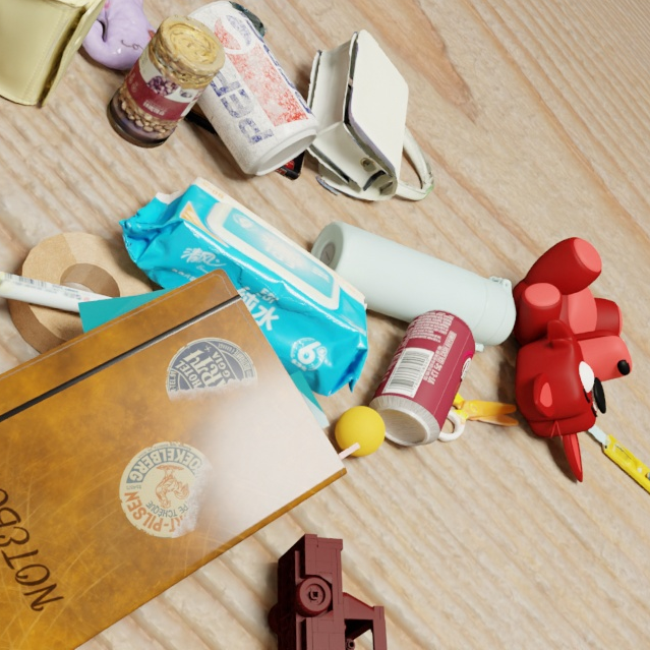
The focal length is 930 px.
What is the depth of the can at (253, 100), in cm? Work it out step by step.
Opposite edges: (200, 7), (296, 179)
True size parallel to the image plane ≈ 17.0 cm
Apparent size = √((296 - 200)² + (179 - 7)²) = 197 px
Distance from the camera = focal length · true size / apparent size = 930 · 17.0 / 197 = 80.3 cm
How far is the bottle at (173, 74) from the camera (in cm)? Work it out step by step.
Opposite edges: (204, 25), (121, 137)
True size parallel to the image plane ≈ 11.3 cm
Apparent size = √((204 - 121)² + (137 - 25)²) = 139 px
Distance from the camera = focal length · true size / apparent size = 930 · 11.3 / 139 = 75.6 cm
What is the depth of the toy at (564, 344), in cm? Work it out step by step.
Opposite edges: (572, 237), (578, 481)
True size parallel to the image plane ≈ 24.1 cm
Apparent size = √((578 - 572)² + (481 - 237)²) = 244 px
Distance from the camera = focal length · true size / apparent size = 930 · 24.1 / 244 = 91.9 cm
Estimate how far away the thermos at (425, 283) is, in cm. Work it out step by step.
Opposite edges: (311, 250), (515, 322)
True size parallel to the image plane ≈ 20.0 cm
Apparent size = √((515 - 311)² + (322 - 250)²) = 216 px
Distance from the camera = focal length · true size / apparent size = 930 · 20.0 / 216 = 86.1 cm
